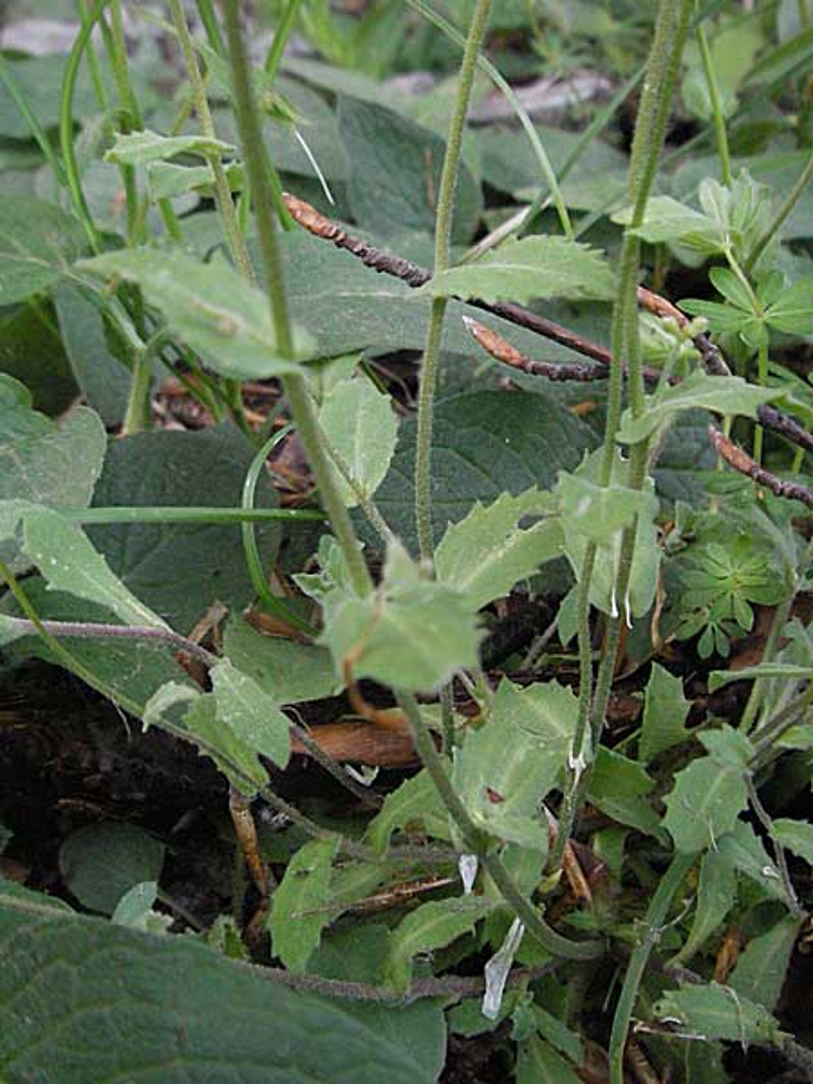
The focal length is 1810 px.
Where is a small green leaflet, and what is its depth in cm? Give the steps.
Location: (206, 309)
Opposite edges: (107, 253), (302, 371)
Size in the image = sqrt((302 - 107)^2 + (371 - 253)^2) = 228 px
Real size ≈ 2.8 cm
Distance from the camera = focal length * real size / size in the image = 1810 * 2.8 / 228 = 22.2 cm
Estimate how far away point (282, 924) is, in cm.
30.0
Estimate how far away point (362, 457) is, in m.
0.322
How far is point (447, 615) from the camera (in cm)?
22.6
